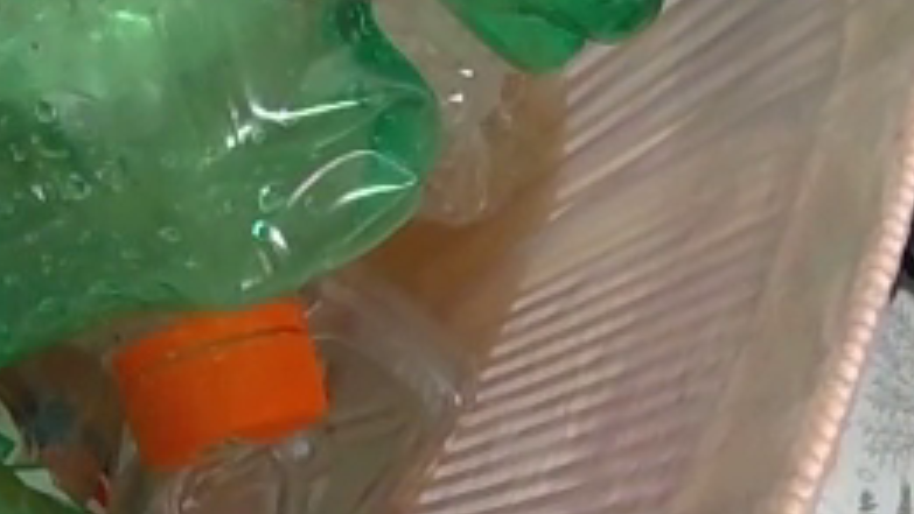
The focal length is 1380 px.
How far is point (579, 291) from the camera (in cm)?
24.8
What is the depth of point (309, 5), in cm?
15.9
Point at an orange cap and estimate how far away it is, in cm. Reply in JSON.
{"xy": [218, 372], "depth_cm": 19.8}
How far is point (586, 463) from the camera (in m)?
0.204
